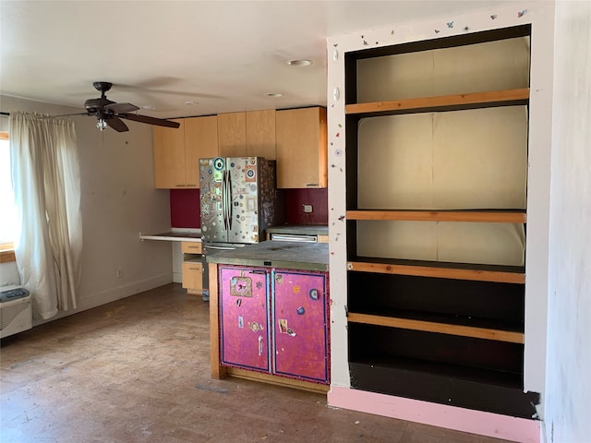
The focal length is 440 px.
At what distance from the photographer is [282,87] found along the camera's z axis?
4.07 metres

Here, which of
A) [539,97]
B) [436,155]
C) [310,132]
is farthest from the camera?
[310,132]

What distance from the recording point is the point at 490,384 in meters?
2.46

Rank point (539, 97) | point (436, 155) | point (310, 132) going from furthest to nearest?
point (310, 132), point (436, 155), point (539, 97)

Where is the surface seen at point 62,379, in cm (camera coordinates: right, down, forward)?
(-174, 118, 328)

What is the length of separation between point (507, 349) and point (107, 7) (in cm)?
288

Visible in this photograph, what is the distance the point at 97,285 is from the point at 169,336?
1610 mm

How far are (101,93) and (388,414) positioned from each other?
3.58 m

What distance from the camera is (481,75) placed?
258cm

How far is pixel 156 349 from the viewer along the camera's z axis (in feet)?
12.6

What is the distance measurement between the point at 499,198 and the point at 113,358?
318 centimetres

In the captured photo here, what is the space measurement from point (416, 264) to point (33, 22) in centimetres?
252

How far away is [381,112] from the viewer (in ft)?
8.61

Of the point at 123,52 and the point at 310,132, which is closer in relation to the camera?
the point at 123,52

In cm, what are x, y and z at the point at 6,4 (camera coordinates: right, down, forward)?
(-139, -105, 212)

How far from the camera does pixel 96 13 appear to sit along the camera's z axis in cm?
227

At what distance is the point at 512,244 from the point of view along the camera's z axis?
258 centimetres

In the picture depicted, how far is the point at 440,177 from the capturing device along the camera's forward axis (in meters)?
2.71

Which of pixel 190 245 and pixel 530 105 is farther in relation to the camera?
pixel 190 245

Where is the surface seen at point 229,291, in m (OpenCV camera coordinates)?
(-0.47, 0.50, 3.15)

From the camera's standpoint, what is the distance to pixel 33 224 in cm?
430

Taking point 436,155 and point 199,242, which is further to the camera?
point 199,242

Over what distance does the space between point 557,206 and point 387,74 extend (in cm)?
133
